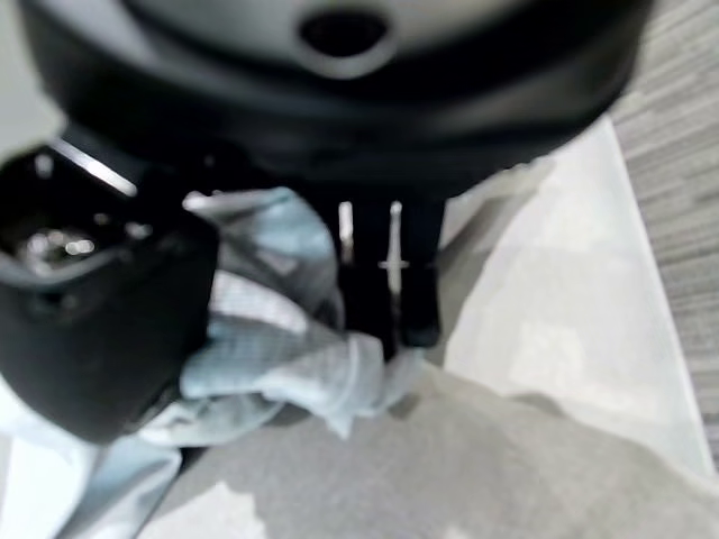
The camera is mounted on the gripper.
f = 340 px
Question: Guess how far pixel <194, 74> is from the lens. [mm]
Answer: 48 mm.

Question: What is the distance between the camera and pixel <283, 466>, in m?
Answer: 0.168 m.

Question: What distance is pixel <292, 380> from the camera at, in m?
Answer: 0.106 m.

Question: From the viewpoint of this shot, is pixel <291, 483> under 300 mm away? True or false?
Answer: True.

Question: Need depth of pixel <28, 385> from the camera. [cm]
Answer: 5.8 cm.

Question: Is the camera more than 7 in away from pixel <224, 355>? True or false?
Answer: False.

